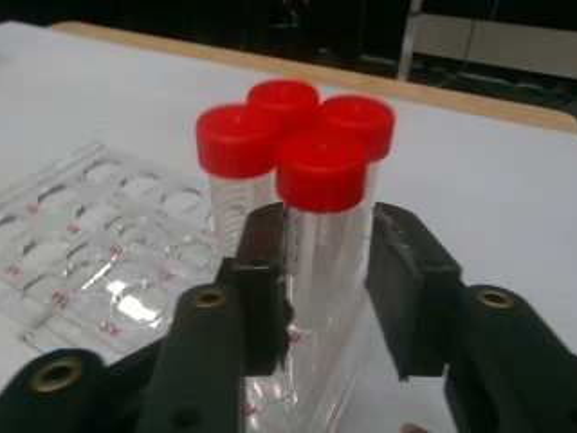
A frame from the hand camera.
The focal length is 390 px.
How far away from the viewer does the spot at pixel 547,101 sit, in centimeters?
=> 173.1 cm
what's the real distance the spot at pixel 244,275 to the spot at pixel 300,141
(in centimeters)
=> 2.8 cm
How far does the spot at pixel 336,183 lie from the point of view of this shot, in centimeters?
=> 8.1 cm
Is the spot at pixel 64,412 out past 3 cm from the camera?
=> yes
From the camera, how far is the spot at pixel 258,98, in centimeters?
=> 10.7 cm
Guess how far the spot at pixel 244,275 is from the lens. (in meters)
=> 0.073 m
